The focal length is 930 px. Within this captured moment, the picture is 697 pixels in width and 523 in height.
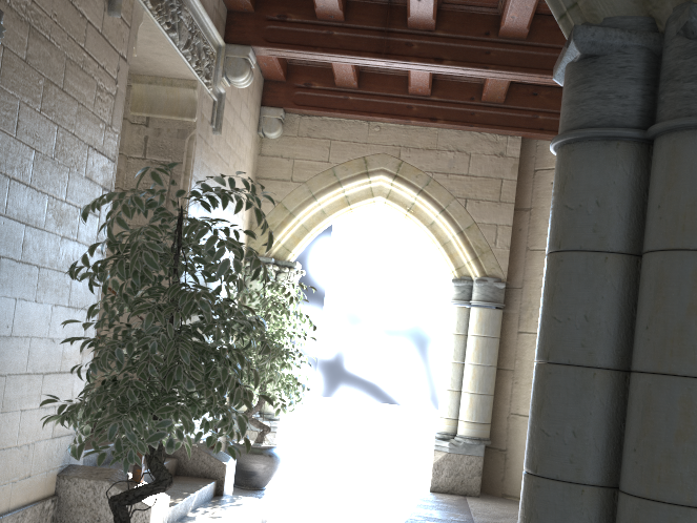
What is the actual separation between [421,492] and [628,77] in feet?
19.1

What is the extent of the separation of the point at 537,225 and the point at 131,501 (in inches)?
201

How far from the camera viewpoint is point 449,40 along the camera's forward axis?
239 inches

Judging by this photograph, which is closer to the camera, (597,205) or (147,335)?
(597,205)

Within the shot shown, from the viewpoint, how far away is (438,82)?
7.55 metres

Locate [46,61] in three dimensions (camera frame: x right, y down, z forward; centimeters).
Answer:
(-109, -72, 349)

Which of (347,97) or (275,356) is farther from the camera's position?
(347,97)

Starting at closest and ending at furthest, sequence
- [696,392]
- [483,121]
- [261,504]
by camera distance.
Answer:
1. [696,392]
2. [261,504]
3. [483,121]

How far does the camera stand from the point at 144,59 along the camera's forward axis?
210 inches

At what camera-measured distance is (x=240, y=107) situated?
6863mm

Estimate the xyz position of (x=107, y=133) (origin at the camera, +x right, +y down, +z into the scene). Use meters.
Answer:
(-1.06, -0.56, 4.19)

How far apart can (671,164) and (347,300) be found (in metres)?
7.74

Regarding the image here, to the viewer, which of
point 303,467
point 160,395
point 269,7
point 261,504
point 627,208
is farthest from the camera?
point 303,467

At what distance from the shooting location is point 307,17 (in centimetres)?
614

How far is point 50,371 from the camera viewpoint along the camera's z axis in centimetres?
377

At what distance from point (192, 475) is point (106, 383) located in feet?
8.01

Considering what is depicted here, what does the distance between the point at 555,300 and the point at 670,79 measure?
19.0 inches

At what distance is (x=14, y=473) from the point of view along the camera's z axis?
3507mm

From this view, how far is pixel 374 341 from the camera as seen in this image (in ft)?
30.7

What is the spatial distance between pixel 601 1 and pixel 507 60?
4.21 m

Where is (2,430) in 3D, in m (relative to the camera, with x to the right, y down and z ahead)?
(-1.24, 0.61, 3.37)

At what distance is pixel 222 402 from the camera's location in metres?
3.19

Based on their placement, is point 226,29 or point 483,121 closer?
point 226,29
